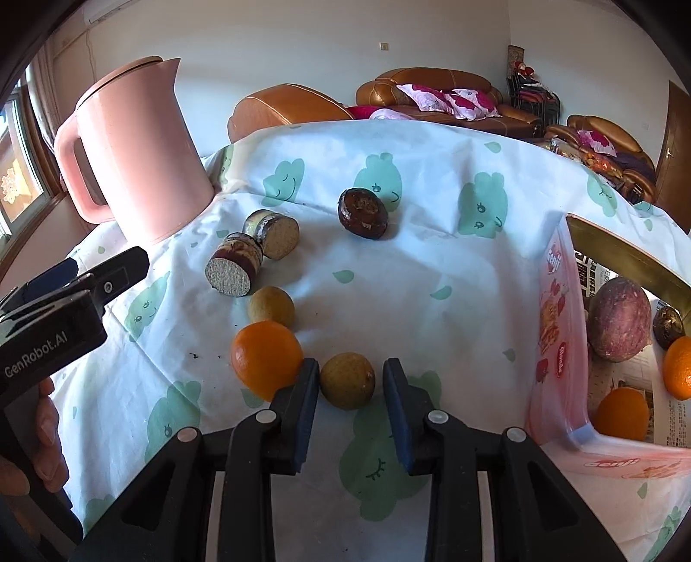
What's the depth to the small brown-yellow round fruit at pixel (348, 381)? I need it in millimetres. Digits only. 108
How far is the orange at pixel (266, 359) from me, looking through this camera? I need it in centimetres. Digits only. 10.8
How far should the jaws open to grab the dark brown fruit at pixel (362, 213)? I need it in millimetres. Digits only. 39
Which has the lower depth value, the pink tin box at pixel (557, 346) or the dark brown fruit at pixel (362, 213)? pink tin box
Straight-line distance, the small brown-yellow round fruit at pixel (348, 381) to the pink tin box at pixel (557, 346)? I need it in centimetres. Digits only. 10.1
